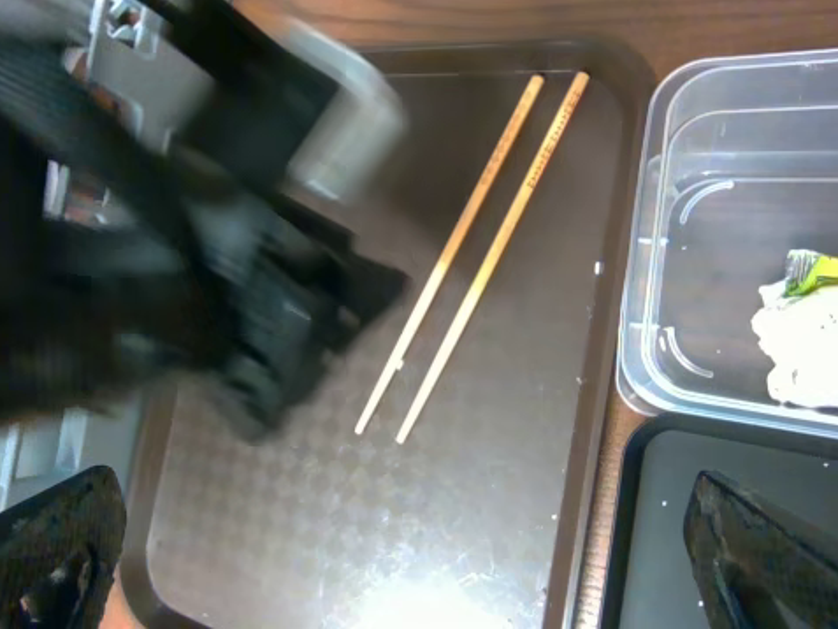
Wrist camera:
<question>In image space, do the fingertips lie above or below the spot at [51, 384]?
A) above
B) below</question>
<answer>B</answer>
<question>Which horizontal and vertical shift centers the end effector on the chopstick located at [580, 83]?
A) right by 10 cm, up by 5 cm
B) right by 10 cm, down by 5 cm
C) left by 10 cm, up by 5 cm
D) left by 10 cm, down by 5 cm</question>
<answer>A</answer>
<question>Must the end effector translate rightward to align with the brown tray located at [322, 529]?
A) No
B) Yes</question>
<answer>A</answer>
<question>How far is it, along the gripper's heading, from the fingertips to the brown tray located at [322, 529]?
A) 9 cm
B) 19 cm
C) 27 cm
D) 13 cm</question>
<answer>B</answer>
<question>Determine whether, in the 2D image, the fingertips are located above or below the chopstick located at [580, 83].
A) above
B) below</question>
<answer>B</answer>
